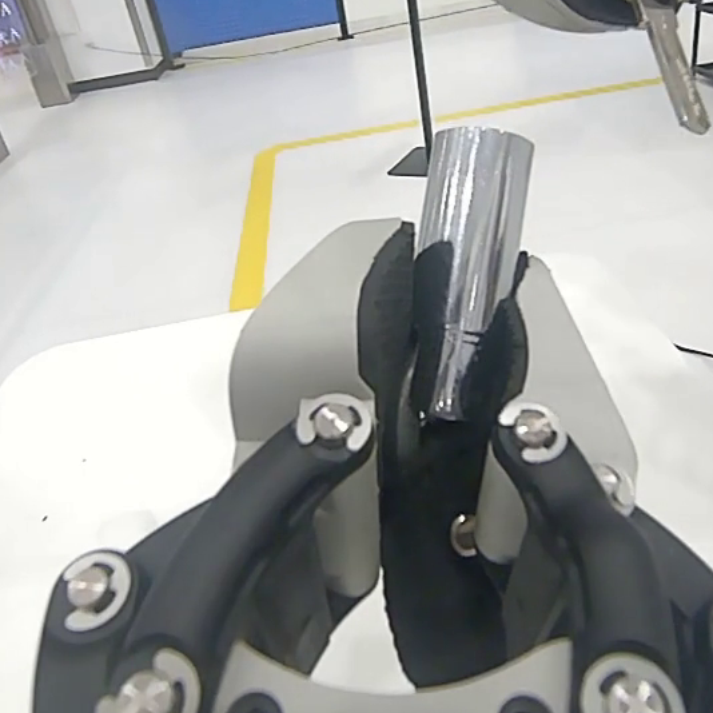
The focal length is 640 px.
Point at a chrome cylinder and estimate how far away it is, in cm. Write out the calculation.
Pixel: (477, 175)
Opposite edges: (444, 420), (484, 129)
Size in pixels = sqrt((484 - 444)^2 + (420 - 129)^2) = 294 px
Physical size: about 4.9 cm
Depth = focal length * physical size / size in pixels = 640 * 4.9 / 294 = 10.7 cm
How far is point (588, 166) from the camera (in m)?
2.42
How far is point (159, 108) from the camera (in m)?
4.14
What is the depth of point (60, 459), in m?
0.50
